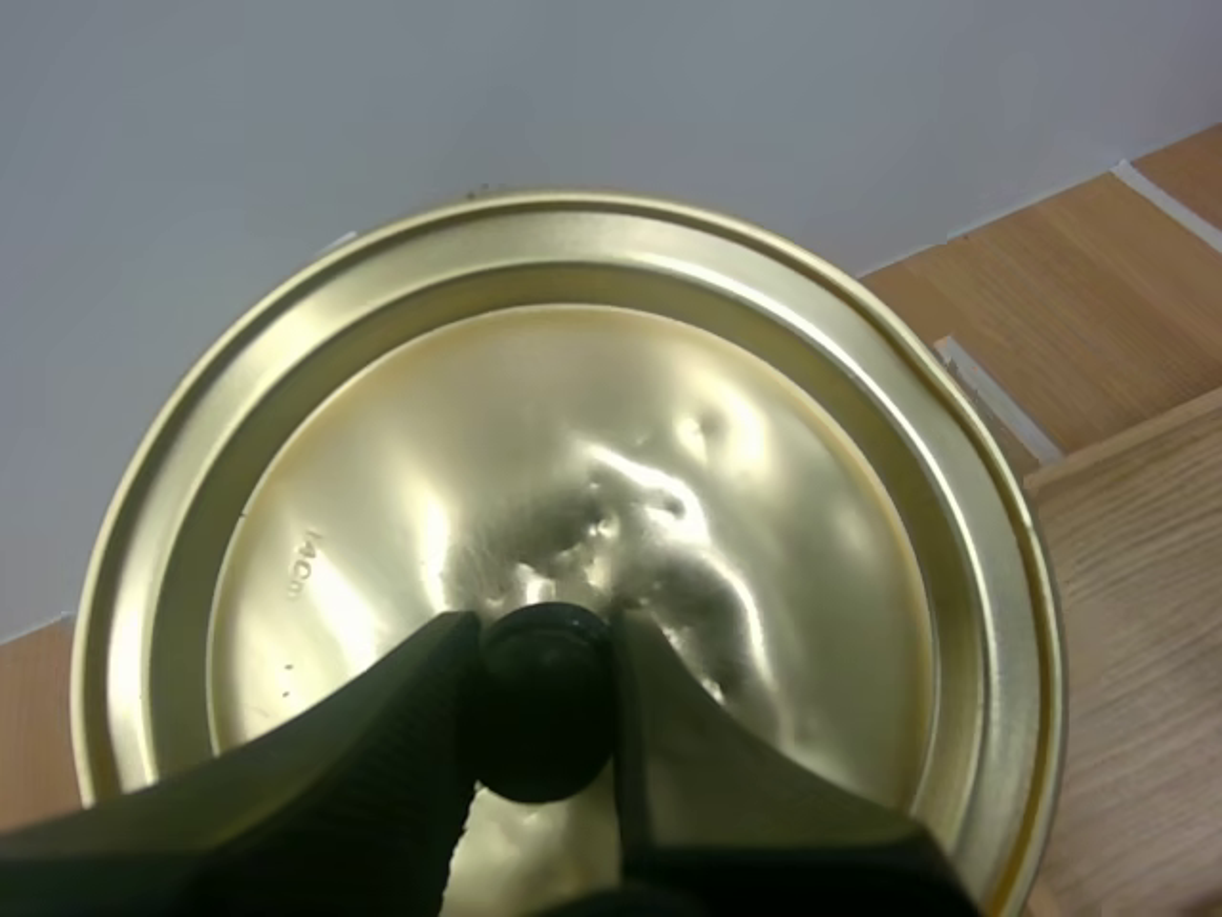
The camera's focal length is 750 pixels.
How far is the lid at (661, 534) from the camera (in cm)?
13.5
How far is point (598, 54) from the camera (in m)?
0.253
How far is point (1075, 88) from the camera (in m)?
0.366
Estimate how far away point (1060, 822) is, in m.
0.260
